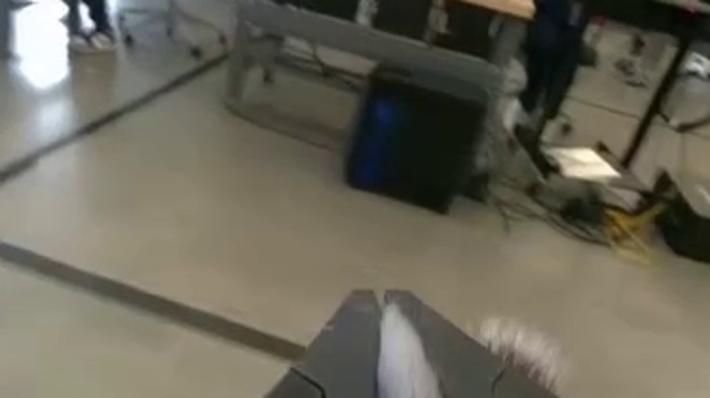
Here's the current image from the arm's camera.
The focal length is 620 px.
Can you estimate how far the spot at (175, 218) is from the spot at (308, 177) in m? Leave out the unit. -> 0.65
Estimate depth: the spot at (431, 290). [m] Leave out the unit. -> 2.04
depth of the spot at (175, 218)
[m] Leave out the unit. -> 2.05
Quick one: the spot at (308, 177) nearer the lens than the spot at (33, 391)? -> no
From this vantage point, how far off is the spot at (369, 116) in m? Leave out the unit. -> 2.40
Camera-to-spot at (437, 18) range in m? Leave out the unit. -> 2.60
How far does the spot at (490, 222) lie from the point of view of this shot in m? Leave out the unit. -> 2.56
